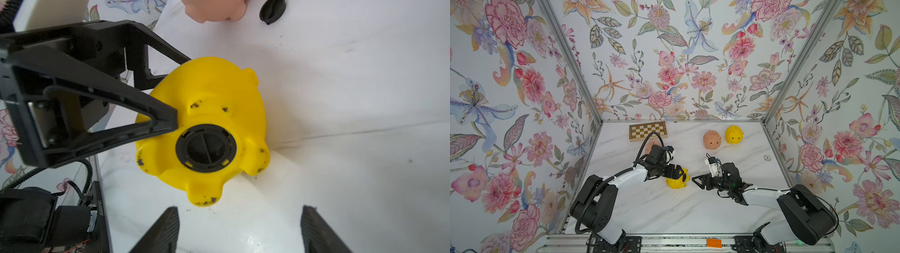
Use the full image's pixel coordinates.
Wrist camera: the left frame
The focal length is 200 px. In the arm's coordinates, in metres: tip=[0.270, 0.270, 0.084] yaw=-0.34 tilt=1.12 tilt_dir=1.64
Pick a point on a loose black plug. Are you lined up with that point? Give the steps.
Loose black plug: at (272, 9)
Going straight down, the gripper lands at: (303, 222)
Offset right in the image ≈ 0.001 m
Offset up in the image ≈ 0.216 m
Image right, in the arm's axes = (cos(yaw), sin(yaw)) = (cos(-0.34), sin(-0.34)) = (0.943, -0.333)
Image up, in the arm's axes = (-sin(yaw), cos(yaw)) = (0.333, 0.943)
Move = offset right * image right + offset up * image up = 0.001 * (0.943, -0.333) + 0.216 * (0.333, 0.943) = (0.073, 0.203) m
Target = tip + move = (0.270, 0.270) + (0.073, 0.203) = (0.343, 0.473) m
Distance to move = sqrt(0.073^2 + 0.203^2) = 0.216 m
Lined up (within 0.02 m)? 0.216 >= 0.02, so no
